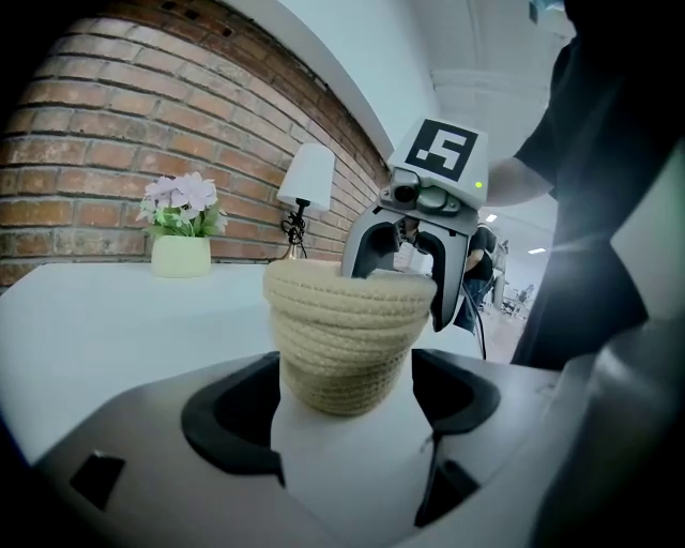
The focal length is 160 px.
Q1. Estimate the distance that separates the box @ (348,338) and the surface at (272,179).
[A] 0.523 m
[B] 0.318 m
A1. [A]

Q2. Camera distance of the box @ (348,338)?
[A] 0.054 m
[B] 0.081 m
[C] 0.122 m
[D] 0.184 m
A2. [B]

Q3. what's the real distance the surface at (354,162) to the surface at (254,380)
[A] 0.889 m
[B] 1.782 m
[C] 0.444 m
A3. [A]

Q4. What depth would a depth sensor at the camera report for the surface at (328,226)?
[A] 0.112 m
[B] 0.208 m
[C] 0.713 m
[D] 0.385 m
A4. [C]

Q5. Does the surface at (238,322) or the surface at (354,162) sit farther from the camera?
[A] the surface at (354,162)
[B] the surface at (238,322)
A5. [A]

